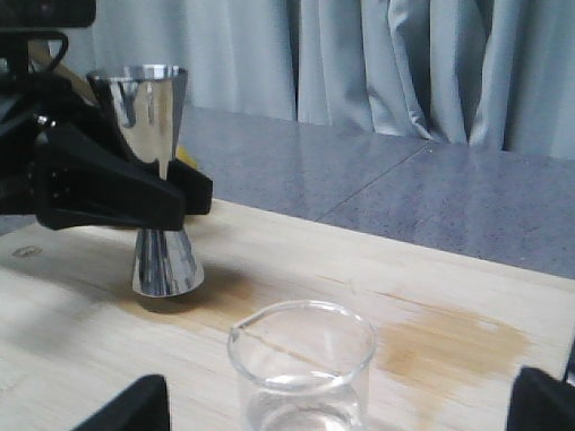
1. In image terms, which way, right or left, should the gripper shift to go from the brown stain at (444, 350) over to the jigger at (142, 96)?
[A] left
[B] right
[A]
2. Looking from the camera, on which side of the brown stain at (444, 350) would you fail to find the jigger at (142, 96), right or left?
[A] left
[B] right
[B]
